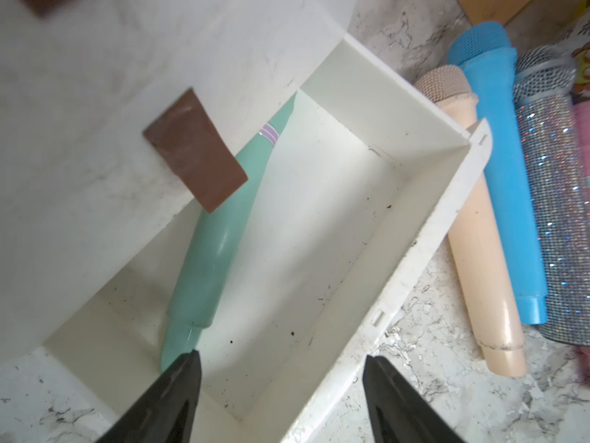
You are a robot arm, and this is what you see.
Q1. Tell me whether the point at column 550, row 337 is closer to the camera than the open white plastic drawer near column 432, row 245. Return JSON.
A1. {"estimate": false}

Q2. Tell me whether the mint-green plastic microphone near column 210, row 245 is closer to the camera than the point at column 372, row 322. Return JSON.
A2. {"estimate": false}

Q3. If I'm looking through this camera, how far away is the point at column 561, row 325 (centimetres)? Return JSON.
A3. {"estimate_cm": 20.4}

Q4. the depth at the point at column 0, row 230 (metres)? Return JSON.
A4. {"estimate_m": 0.060}

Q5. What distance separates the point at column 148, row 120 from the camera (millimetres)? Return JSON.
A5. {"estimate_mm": 74}

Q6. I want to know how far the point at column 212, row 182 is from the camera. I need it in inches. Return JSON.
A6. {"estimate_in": 3.7}

